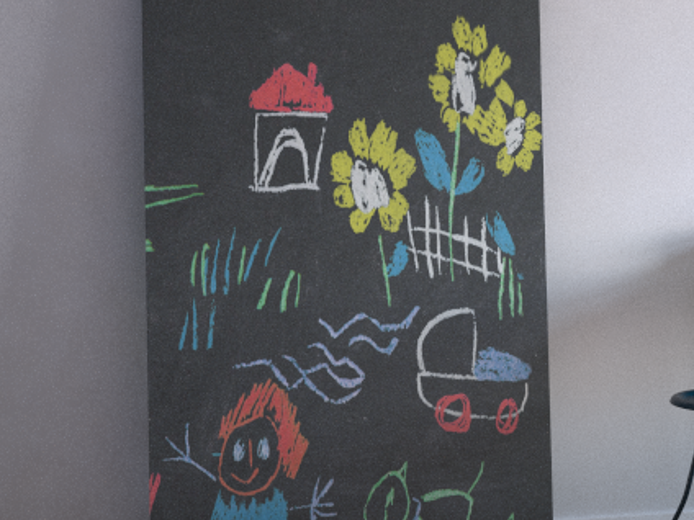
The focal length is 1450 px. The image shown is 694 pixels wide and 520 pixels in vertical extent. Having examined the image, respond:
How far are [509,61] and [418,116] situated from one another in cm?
27

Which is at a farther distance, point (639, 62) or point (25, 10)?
point (639, 62)

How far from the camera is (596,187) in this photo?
3.70 m

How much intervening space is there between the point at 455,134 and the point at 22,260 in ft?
3.47

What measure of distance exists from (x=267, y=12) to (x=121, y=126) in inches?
17.1

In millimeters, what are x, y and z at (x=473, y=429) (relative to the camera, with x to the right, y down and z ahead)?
(305, 407, 3467)

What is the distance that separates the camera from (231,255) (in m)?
3.38

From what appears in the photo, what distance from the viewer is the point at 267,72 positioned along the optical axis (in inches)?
134

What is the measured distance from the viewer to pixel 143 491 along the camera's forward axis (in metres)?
3.52

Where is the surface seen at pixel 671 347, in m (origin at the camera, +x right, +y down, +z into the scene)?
(0.86, 0.23, 3.76)

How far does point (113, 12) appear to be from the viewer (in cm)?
345

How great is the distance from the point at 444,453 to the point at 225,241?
723 millimetres

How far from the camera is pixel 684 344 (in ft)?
12.4

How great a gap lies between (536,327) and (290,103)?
80cm

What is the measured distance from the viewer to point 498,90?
3.52m

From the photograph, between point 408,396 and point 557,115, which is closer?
point 408,396

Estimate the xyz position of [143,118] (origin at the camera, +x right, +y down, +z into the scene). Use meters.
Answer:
(-0.48, -0.33, 3.48)

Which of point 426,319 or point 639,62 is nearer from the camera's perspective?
point 426,319

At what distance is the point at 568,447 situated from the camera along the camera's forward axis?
12.2 ft

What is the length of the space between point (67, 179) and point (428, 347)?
0.93m

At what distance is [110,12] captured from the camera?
136 inches
